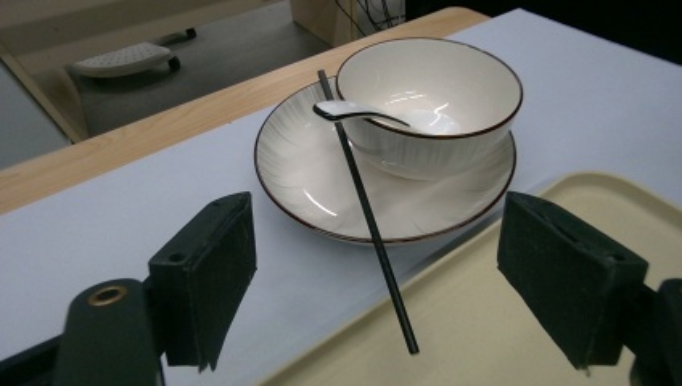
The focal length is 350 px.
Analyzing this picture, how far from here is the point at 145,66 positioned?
154.0 cm

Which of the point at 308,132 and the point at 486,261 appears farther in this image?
the point at 308,132

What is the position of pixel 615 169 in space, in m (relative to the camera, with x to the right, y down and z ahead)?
(0.201, -0.017, 0.254)

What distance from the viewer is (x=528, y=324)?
182 mm

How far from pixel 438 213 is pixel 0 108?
1.353 metres

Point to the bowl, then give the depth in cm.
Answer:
[431,100], 26.1 cm

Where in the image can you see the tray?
(515, 320)

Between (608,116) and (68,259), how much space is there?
1.408ft

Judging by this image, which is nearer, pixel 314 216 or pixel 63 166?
pixel 314 216

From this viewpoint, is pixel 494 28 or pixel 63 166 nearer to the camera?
pixel 63 166

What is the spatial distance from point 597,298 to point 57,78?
1755 mm

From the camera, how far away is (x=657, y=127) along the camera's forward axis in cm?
28.0

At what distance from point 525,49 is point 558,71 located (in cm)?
5.2

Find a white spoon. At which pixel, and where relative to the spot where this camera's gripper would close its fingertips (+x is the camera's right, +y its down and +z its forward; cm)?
(346, 111), offset (-0.7, -4.8, 6.0)

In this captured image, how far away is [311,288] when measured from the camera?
207mm

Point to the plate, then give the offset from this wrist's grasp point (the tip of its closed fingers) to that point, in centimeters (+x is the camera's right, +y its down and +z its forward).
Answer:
[306,172], offset (-3.6, -2.3, 14.6)

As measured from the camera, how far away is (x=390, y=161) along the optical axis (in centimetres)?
20.7

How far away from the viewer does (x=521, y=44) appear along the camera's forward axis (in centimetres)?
38.5

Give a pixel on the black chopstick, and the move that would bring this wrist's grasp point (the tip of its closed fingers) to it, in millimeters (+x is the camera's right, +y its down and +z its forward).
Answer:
[369,216], offset (6, 5, 80)

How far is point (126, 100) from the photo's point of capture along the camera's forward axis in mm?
1495

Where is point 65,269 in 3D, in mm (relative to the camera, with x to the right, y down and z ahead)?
(-182, 50, 227)

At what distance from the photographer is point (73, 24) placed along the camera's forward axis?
102.7 centimetres
